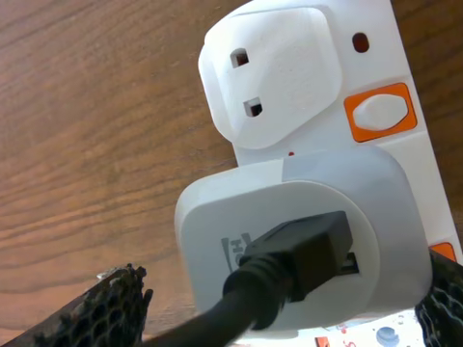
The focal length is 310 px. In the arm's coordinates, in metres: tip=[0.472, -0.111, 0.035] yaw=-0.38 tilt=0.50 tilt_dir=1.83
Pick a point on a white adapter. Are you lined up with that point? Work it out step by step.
White adapter: at (234, 203)
Where the gripper would land: (295, 248)
Error right in the image ≈ -0.003 m
Error up in the image ≈ 0.027 m
Image right, in the arm's axes = (cos(yaw), sin(yaw)) = (cos(-0.38), sin(-0.38)) = (0.929, -0.371)
Image up, in the arm's axes = (-sin(yaw), cos(yaw)) = (0.371, 0.929)
Move = error right * image right + error up * image up = -0.003 * (0.929, -0.371) + 0.027 * (0.371, 0.929) = (0.007, 0.026) m
Target = tip + move = (0.472, -0.111) + (0.007, 0.026) = (0.479, -0.085) m
Distance to move = sqrt(0.007^2 + 0.026^2) = 0.027 m
Lined up (within 0.02 m)? 0.027 >= 0.02, so no
